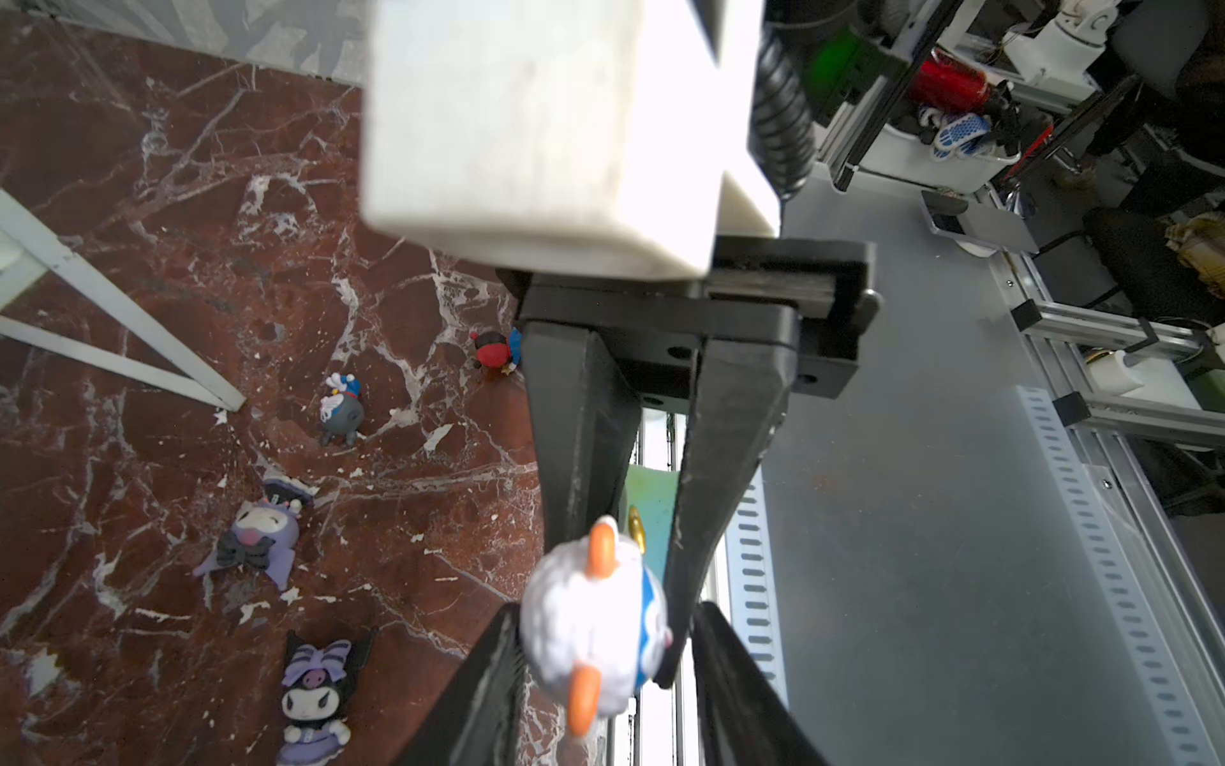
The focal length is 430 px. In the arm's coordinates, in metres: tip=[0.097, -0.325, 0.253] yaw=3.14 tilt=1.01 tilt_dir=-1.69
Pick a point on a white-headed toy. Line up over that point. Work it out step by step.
White-headed toy: at (593, 618)
Going straight down, the gripper lands at: (606, 629)
Gap right in the image: about -0.006 m
Gap up in the image: about 0.001 m
Image right, in the arm's axes = (cos(yaw), sin(yaw)) = (cos(3.14), sin(3.14)) = (-1.000, 0.002)
Image up, in the arm's axes = (-sin(yaw), cos(yaw)) = (-0.002, -1.000)
Move = gap right * image right + gap up * image up = -0.006 * (-1.000, 0.002) + 0.001 * (-0.002, -1.000) = (0.006, -0.001) m
Target = tip + move = (0.097, -0.325) + (0.006, -0.001) = (0.103, -0.326) m
Distance to move = sqrt(0.006^2 + (-0.001)^2) = 0.006 m
Lined up already (within 0.02 m)? 0.006 < 0.02, so yes
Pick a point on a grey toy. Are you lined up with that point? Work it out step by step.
Grey toy: at (342, 413)
Going straight down, the gripper lands at: (606, 629)
Gap right in the image: about -0.160 m
Gap up in the image: about 0.142 m
Image right, in the arm's axes = (cos(yaw), sin(yaw)) = (cos(3.14), sin(3.14)) = (-1.000, 0.002)
Image up, in the arm's axes = (-sin(yaw), cos(yaw)) = (-0.002, -1.000)
Move = gap right * image right + gap up * image up = -0.160 * (-1.000, 0.002) + 0.142 * (-0.002, -1.000) = (0.160, -0.142) m
Target = tip + move = (0.097, -0.325) + (0.160, -0.142) = (0.257, -0.467) m
Distance to move = sqrt(0.160^2 + (-0.142)^2) = 0.214 m
Lined up (within 0.02 m)? 0.214 >= 0.02, so no
